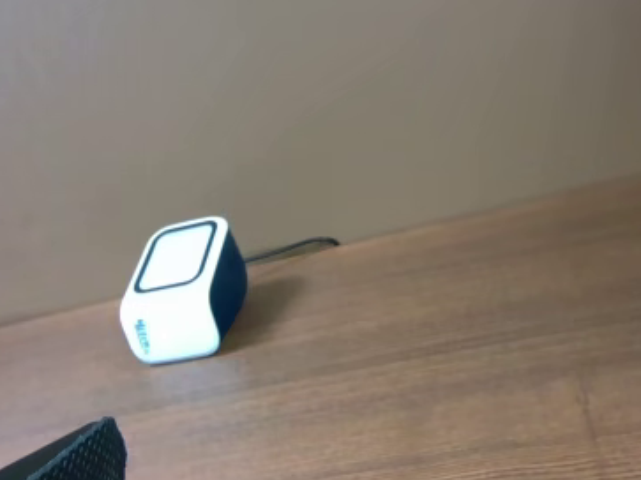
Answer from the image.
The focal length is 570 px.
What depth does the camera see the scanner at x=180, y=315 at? about 51.2 cm
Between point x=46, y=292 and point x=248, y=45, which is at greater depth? point x=46, y=292
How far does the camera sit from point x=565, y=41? about 52.2 cm
